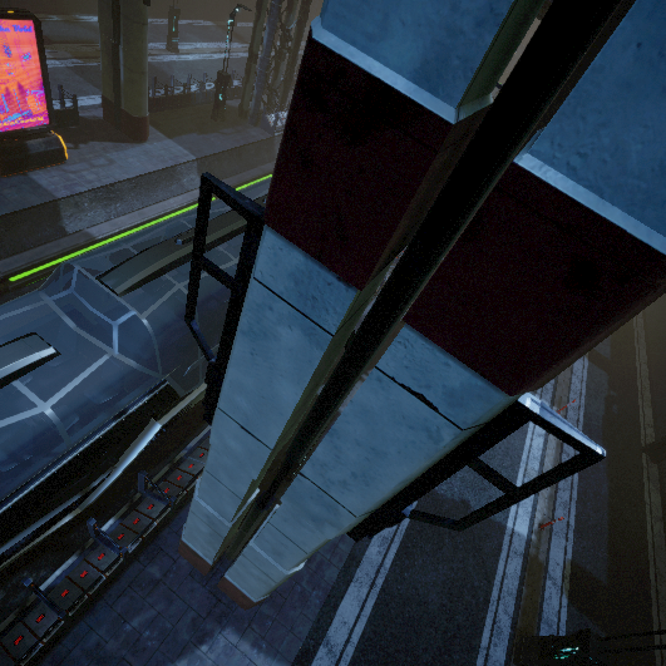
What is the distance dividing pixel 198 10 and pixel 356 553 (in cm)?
3922

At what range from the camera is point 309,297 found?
9.46 feet

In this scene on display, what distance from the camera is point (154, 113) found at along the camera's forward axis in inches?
814

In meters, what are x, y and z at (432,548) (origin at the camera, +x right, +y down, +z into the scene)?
(2.75, 5.96, 11.15)

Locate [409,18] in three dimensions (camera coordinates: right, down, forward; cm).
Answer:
(33, -135, 169)

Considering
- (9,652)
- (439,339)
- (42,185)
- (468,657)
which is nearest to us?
(439,339)

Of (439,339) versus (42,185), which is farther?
(42,185)

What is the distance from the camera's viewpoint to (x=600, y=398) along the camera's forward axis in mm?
18150

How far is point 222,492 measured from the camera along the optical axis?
5.95 metres

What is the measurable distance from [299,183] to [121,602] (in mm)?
9605

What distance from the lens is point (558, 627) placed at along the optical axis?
10931mm

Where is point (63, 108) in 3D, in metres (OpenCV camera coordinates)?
(-11.33, -9.47, 17.04)

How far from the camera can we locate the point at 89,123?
59.9ft

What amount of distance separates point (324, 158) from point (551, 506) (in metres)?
15.0

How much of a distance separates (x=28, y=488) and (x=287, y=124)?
6882mm

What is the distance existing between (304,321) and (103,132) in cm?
2027

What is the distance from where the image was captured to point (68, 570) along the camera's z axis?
8.26 metres

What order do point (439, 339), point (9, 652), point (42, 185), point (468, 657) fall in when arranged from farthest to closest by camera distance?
point (42, 185), point (468, 657), point (9, 652), point (439, 339)

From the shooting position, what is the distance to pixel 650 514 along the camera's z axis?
14.7 metres

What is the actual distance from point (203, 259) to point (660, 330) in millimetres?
27716

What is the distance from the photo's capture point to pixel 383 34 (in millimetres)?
1773

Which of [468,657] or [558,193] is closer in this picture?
[558,193]

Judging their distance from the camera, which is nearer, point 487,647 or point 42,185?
point 487,647
